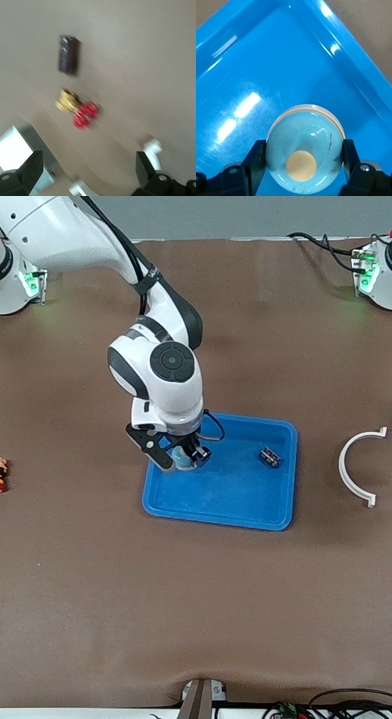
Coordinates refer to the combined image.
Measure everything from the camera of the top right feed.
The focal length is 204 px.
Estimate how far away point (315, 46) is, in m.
0.21
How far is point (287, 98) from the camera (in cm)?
21.6
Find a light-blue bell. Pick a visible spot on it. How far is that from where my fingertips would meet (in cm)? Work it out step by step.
Where the fingertips would meet: at (303, 148), depth: about 16.4 cm
Light-blue bell: at (304, 150), depth: about 13.0 cm
Ahead = object depth - fingertip depth = 13.0 - 16.4 = -3.4 cm
Right of the fingertips: about 0.2 cm
Down from the fingertips: about -1.1 cm
Total distance = sqrt(ahead^2 + right^2 + down^2) = sqrt((-3.4)^2 + 0.2^2 + (-1.1)^2) = 3.6 cm
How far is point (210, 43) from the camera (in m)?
0.19
